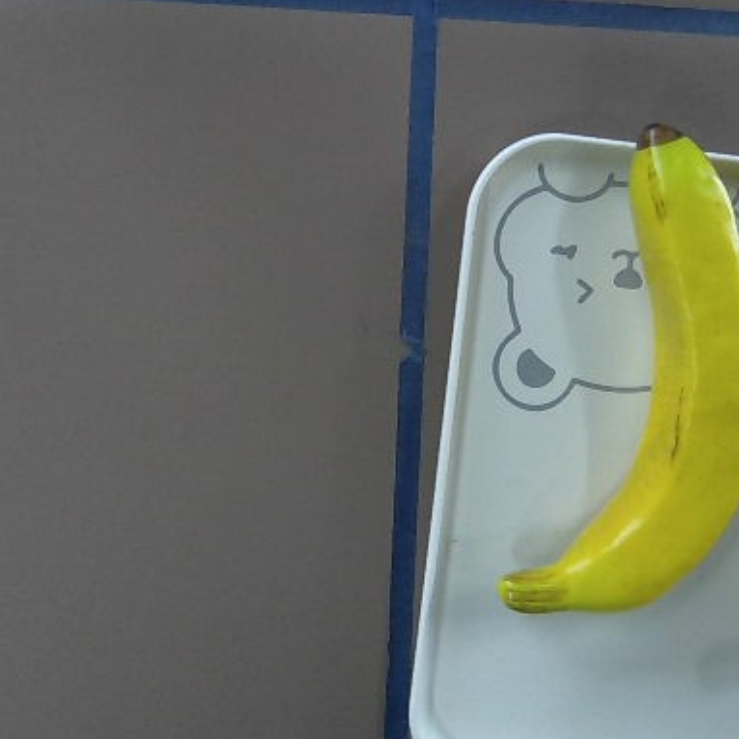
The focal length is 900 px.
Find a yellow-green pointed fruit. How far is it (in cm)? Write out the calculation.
Position in the image: (670, 512)
Opposite edges: (599, 610), (729, 197)
Apparent span = √((729 − 599)² + (610 − 197)²) = 433 px
True span ≈ 16.4 cm
Depth = focal length × true span / apparent span = 900 × 16.4 / 433 = 34.1 cm
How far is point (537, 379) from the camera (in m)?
0.363
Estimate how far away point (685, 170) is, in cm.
32.8
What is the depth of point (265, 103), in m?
0.348
